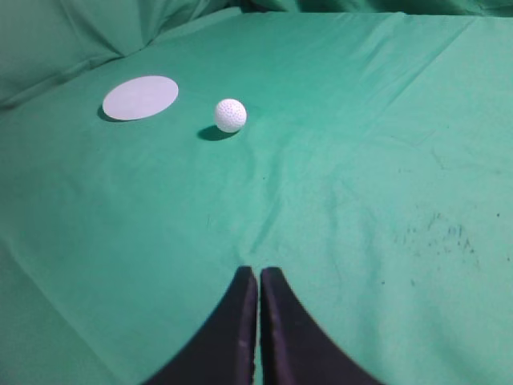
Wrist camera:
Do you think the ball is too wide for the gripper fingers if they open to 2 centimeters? Yes.
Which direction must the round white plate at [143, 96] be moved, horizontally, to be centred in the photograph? Right.
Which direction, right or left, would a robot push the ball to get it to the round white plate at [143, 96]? Left.
